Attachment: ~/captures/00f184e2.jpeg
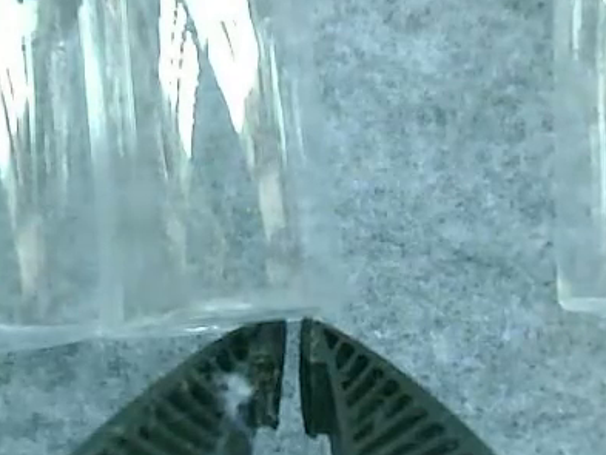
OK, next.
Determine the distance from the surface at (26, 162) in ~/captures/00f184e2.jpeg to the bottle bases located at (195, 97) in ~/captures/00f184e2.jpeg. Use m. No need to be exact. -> 0.04 meters
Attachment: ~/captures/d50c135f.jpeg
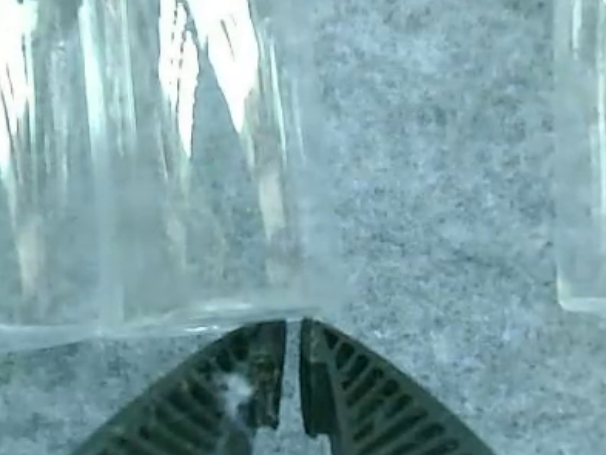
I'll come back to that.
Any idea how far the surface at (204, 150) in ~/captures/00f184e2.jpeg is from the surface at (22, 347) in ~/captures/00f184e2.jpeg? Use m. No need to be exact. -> 0.05 meters
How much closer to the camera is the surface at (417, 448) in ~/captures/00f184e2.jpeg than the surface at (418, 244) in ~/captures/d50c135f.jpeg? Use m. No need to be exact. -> 0.04 meters
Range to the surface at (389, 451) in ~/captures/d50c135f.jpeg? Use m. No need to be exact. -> 0.09 meters
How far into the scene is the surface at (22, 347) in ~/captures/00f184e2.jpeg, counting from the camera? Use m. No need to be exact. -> 0.15 meters
